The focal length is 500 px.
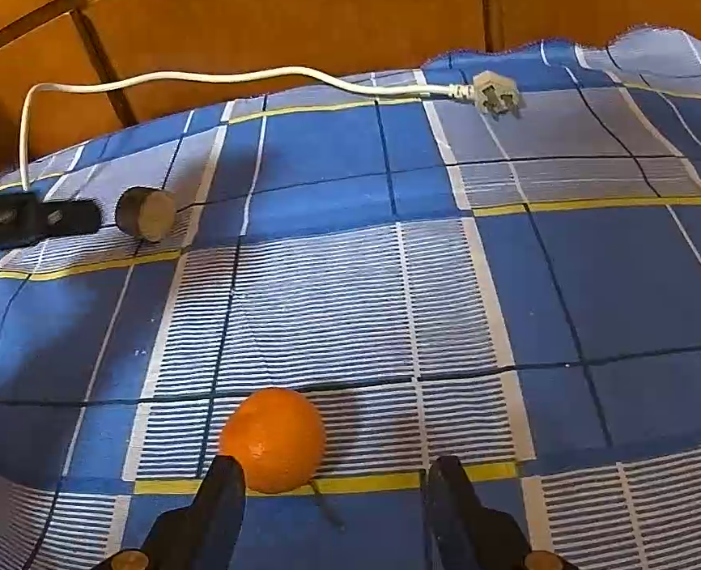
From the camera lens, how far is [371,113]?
384mm

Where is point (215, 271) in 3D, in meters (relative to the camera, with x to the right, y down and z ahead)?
(-0.079, -0.009, 0.286)

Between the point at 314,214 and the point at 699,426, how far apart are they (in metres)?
0.244

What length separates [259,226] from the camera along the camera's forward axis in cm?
30.7

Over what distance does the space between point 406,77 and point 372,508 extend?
0.363m

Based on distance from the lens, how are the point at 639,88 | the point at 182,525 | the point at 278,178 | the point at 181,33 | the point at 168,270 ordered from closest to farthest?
the point at 182,525, the point at 168,270, the point at 278,178, the point at 639,88, the point at 181,33

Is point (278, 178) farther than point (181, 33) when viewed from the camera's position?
No

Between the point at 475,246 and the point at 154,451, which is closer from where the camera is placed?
the point at 154,451

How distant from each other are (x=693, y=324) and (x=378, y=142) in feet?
0.798

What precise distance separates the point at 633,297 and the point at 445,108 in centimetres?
22.2

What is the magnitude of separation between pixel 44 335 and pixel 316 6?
360 millimetres

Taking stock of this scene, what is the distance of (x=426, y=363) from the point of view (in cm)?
21.9

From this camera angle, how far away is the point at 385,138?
0.356 meters

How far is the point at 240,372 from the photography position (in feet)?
0.764

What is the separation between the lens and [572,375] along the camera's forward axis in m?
0.201

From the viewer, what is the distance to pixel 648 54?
1.308 ft

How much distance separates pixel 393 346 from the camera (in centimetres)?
22.9

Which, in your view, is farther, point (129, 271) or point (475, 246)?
point (129, 271)

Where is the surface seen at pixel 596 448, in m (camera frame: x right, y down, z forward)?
(0.100, 0.064, 0.175)

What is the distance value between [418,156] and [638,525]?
0.860ft

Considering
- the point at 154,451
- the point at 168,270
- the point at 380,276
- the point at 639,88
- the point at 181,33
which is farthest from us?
the point at 181,33

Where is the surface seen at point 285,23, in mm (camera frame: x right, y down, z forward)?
(-59, -249, 421)

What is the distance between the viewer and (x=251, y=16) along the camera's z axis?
41.5 centimetres
